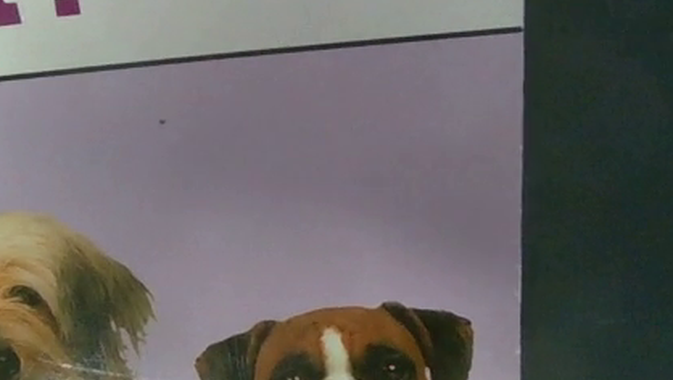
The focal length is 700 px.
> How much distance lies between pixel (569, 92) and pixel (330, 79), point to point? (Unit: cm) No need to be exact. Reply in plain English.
Around 3 cm, point to point.
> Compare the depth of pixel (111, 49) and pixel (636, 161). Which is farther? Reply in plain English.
It's pixel (636, 161).
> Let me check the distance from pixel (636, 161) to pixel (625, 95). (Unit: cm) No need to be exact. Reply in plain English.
The distance is about 1 cm.
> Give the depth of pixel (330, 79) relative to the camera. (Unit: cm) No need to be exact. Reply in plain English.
About 9 cm from the camera.
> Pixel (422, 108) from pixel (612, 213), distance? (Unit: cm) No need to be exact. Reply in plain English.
Just about 3 cm.
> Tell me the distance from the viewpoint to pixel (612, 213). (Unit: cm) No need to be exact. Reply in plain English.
I'd say 10 cm.
